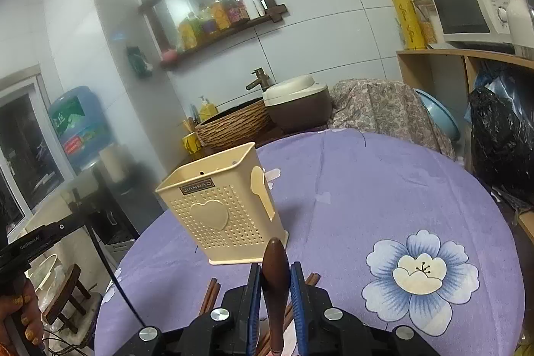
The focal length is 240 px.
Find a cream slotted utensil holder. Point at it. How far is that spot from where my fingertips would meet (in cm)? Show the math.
Where the fingertips would meet: pixel (277, 274), depth ≈ 12.9 cm
Cream slotted utensil holder: pixel (220, 196), depth ≈ 27.6 cm
Ahead = object depth − fingertip depth = 27.6 − 12.9 = 14.7 cm
Right of the fingertips ≈ -6.6 cm
Down from the fingertips ≈ -5.2 cm
Straight-line distance = √(ahead² + right² + down²) = √(14.7² + (-6.6)² + (-5.2)²) = 16.9 cm
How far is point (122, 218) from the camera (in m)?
0.952
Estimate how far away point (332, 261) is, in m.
0.290
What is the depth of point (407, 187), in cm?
34.1
